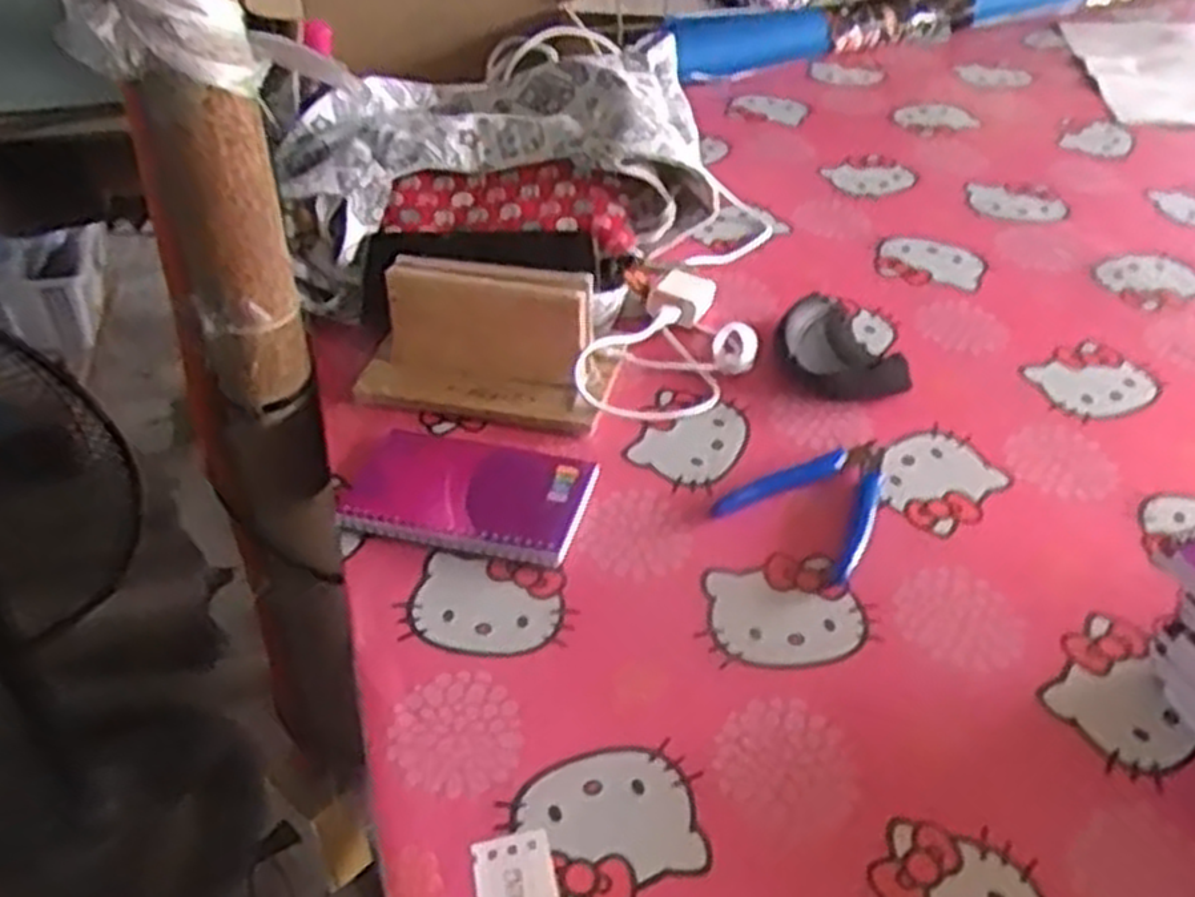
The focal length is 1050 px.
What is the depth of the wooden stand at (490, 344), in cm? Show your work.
Edge pixels: (355, 380), (597, 417)
Physical size across the line of sight ≈ 15.2 cm
Size in pixels = sqrt((597 - 355)^2 + (417 - 380)^2) = 245 px
Depth = focal length * physical size / size in pixels = 1050 * 15.2 / 245 = 65.1 cm
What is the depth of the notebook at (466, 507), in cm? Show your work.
Edge pixels: (344, 474), (583, 517)
Physical size across the line of sight ≈ 13.8 cm
Size in pixels = sqrt((583 - 344)^2 + (517 - 474)^2) = 243 px
Depth = focal length * physical size / size in pixels = 1050 * 13.8 / 243 = 59.6 cm
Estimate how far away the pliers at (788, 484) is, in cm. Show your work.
Edge pixels: (710, 515), (877, 515)
Physical size across the line of sight ≈ 9.5 cm
Size in pixels = 877 - 710 = 167 px
Depth = focal length * physical size / size in pixels = 1050 * 9.5 / 167 = 59.7 cm
